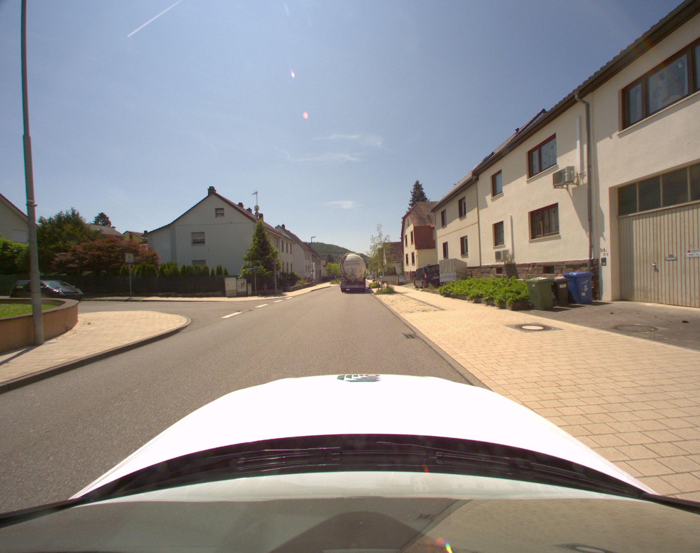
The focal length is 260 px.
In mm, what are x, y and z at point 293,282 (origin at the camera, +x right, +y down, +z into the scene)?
(-8450, 1029, 35810)

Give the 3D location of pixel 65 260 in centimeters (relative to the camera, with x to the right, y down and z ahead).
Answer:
(-2148, -107, 1942)

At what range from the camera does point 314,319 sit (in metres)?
9.37

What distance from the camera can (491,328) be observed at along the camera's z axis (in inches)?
262

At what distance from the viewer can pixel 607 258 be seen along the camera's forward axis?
876cm

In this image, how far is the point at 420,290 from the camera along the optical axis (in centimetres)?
2125

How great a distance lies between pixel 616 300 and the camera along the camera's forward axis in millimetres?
8520

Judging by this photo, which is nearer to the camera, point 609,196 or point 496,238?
point 609,196

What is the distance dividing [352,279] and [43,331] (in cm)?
1981

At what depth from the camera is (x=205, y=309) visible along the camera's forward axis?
1279cm

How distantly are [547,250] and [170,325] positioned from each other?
1481cm

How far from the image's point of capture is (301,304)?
14770 millimetres

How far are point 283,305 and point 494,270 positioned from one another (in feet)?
40.7

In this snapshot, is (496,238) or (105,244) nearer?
(496,238)

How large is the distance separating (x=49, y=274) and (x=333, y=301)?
24684mm

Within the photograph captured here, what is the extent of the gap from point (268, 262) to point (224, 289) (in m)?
4.31

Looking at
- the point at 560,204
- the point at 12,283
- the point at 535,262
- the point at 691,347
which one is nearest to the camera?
the point at 691,347

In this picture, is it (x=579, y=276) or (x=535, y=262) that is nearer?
(x=579, y=276)

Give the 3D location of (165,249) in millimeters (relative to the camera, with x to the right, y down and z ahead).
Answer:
(-20281, -2721, 28020)

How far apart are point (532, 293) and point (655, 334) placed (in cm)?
400

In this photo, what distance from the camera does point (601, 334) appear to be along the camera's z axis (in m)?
5.36

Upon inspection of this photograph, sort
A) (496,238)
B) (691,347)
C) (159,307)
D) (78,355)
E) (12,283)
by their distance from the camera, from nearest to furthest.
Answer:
(691,347) < (78,355) < (159,307) < (496,238) < (12,283)

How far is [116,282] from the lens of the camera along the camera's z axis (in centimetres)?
1954
